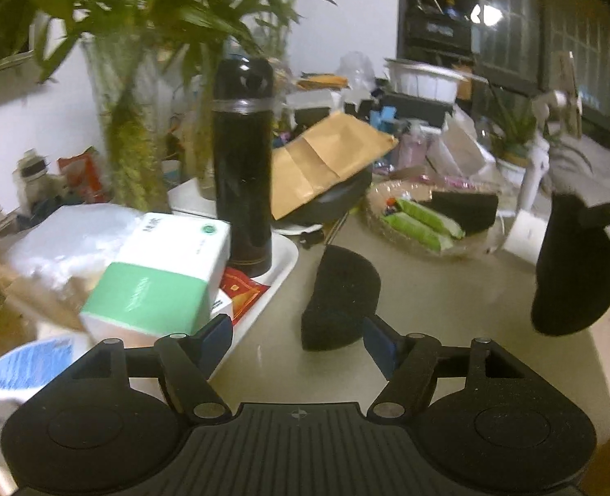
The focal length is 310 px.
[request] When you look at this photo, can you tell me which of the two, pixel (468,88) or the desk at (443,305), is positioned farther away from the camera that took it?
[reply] It would be pixel (468,88).
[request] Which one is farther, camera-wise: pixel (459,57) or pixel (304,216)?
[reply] Pixel (459,57), by depth.
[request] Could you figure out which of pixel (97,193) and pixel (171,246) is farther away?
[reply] Pixel (97,193) sits farther back.
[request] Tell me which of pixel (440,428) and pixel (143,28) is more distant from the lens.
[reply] Pixel (143,28) is the more distant one.
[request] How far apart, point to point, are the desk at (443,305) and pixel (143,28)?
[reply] The distance is about 463 mm.
